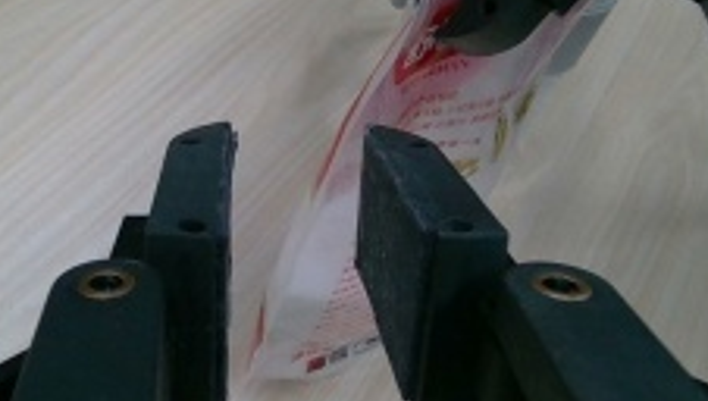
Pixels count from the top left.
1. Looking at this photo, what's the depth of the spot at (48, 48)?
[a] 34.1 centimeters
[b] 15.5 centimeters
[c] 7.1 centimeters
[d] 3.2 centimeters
a
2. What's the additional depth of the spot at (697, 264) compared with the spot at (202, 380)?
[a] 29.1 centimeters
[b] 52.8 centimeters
a
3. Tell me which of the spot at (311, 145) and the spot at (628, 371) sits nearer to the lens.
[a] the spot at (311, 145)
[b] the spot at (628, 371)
b
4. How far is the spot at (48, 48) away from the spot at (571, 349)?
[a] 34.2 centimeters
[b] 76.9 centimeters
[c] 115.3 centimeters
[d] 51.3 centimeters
a
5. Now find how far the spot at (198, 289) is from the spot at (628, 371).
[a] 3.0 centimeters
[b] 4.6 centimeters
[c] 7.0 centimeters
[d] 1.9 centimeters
b
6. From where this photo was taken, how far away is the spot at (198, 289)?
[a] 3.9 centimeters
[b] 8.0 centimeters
b
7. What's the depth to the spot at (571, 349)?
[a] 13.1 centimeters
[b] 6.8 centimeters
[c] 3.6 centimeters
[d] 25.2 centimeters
b
